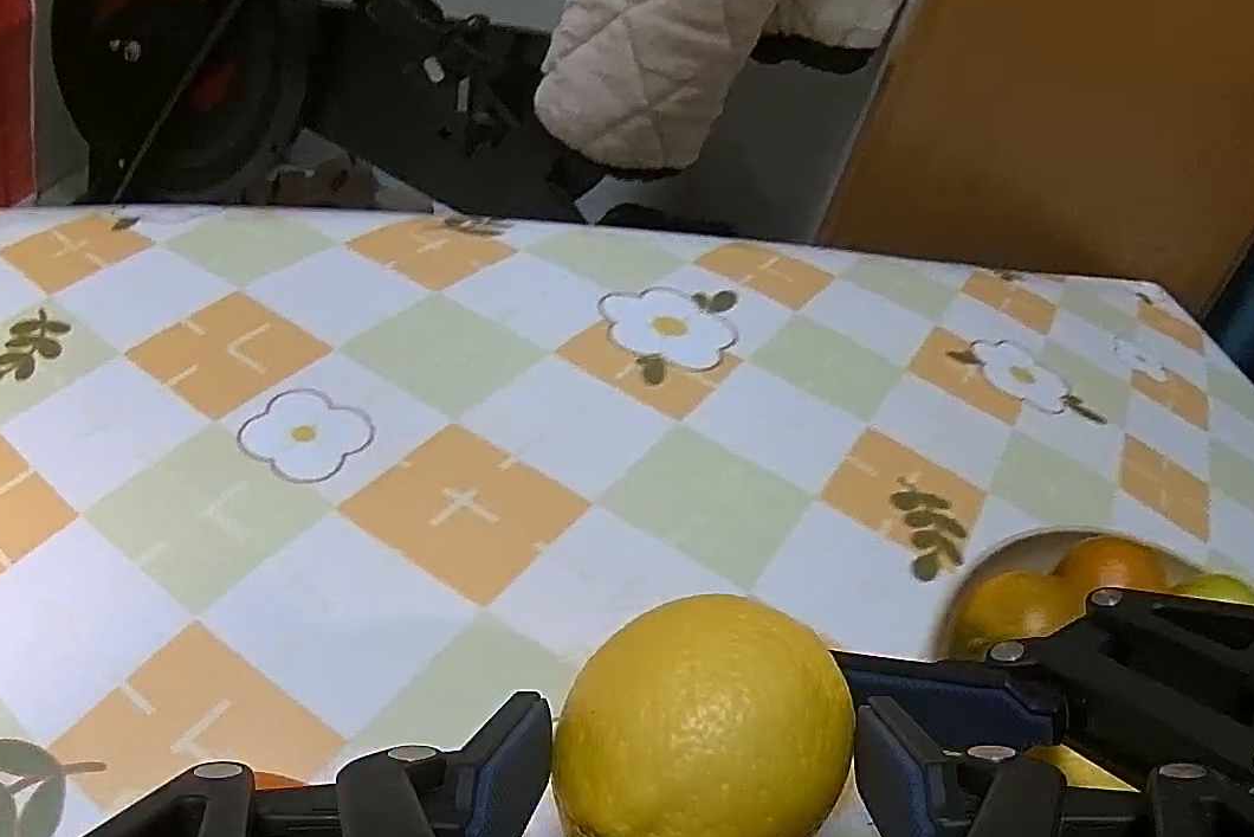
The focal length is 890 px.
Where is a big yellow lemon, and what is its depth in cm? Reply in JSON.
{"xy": [703, 738], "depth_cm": 14.1}
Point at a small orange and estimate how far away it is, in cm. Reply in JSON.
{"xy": [1097, 561], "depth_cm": 25.4}
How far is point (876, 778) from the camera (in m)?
0.134
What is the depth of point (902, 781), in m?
0.117
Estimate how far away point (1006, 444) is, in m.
0.363
